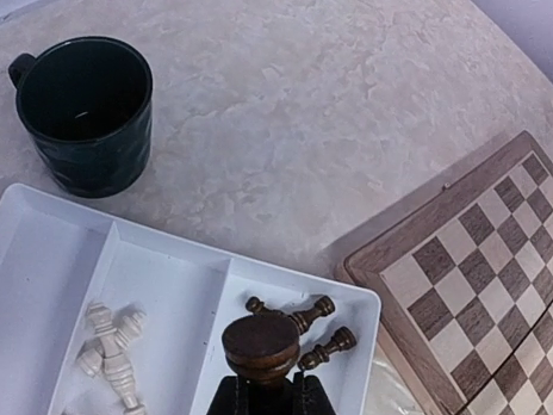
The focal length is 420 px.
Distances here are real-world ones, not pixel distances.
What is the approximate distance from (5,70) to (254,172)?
0.826 ft

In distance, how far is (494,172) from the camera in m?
0.37

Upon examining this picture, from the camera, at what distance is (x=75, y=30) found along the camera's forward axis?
35.3 centimetres

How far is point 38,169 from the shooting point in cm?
29.1

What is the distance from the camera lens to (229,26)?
1.300 ft

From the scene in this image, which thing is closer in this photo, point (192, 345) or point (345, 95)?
point (192, 345)

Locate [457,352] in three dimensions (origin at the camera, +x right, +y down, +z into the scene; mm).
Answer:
(134, 109, 283)

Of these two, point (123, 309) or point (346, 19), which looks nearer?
point (123, 309)

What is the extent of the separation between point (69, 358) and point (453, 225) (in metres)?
0.30

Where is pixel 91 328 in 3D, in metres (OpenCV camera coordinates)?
(-0.114, 0.076, 0.238)

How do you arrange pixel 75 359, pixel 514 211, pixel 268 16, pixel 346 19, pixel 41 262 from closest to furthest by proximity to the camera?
1. pixel 75 359
2. pixel 41 262
3. pixel 514 211
4. pixel 268 16
5. pixel 346 19

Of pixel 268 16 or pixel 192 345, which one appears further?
pixel 268 16

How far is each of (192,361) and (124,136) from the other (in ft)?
0.49

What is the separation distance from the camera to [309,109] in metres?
0.38

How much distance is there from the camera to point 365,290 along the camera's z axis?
0.27 m

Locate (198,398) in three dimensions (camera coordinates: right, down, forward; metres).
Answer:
(-0.050, 0.125, 0.253)

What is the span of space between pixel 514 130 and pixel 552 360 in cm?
26.8

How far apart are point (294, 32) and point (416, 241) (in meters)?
0.25

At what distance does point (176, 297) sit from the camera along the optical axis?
27.8 centimetres

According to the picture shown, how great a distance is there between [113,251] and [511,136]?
0.43 metres

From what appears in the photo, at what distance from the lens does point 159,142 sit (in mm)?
326

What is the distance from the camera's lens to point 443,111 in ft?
1.38

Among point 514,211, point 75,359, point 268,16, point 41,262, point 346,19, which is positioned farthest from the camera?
point 346,19
